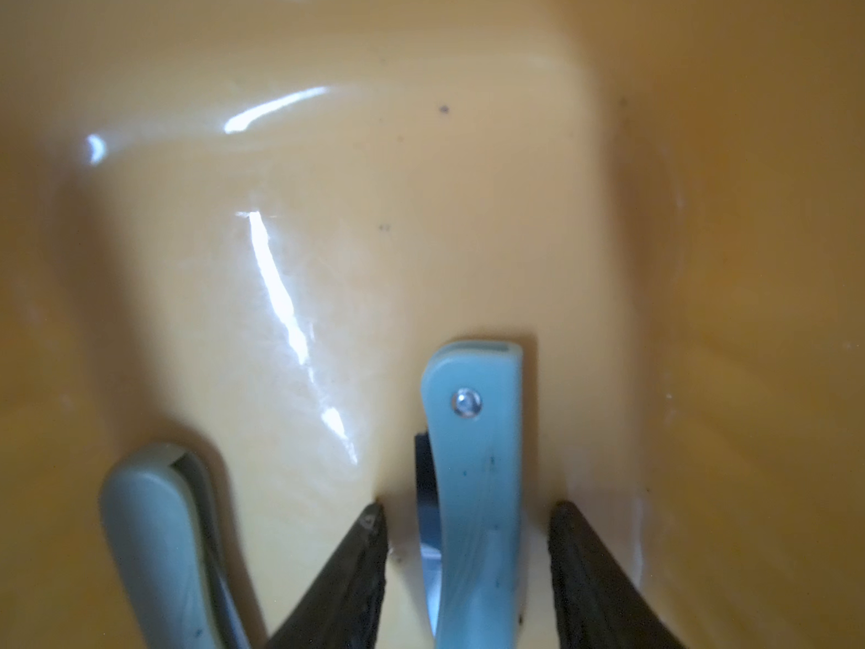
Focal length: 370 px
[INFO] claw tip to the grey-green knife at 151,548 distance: 2.9 inches
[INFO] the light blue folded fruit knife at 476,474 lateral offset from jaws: right 0.1 inches
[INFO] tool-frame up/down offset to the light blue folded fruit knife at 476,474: up 0.9 inches
